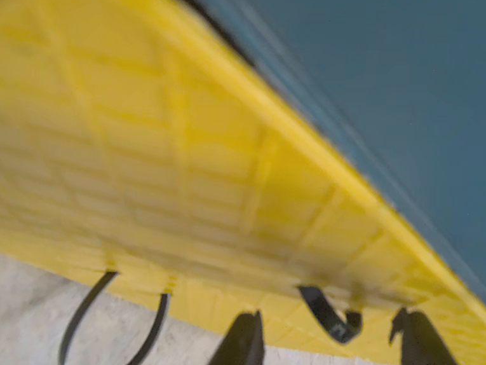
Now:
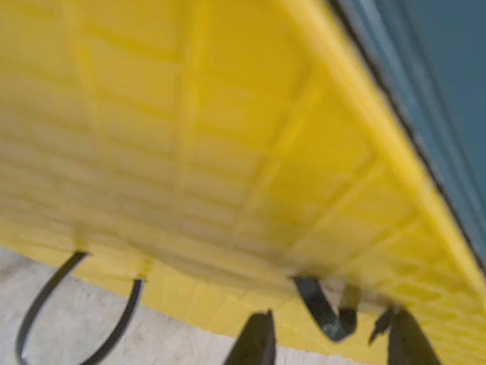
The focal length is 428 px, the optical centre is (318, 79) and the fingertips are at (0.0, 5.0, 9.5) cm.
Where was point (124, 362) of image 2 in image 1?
[158, 360]
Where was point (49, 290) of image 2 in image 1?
[86, 305]
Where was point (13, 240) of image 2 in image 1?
[52, 263]
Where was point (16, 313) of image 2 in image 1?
[61, 314]
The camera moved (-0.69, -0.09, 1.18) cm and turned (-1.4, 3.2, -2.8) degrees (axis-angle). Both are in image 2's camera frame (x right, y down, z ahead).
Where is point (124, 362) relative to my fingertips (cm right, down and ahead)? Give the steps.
Match in image 1: (158, 360)
Lens distortion: small, but non-square pixels can throw off triangulation
Depth ≈ 17.0 cm
Right of the camera ≈ -7.8 cm
Down from the camera ≈ 10.5 cm
From the fingertips = (right, down, depth) − fingertips = (-7.8, 10.5, 17.0) − (0.0, 5.0, 9.5) = (-7.8, 5.5, 7.5) cm
Between the fingers? no
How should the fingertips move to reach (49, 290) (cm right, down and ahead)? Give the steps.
Match in image 1: (86, 305)
Lens distortion: small, but non-square pixels can throw off triangulation
Depth ≈ 12.8 cm
Right of the camera ≈ -8.1 cm
Down from the camera ≈ 5.9 cm
From the fingertips = (right, down, depth) − fingertips = (-8.1, 5.9, 12.8) − (0.0, 5.0, 9.5) = (-8.1, 0.9, 3.3) cm
Between the fingers? no
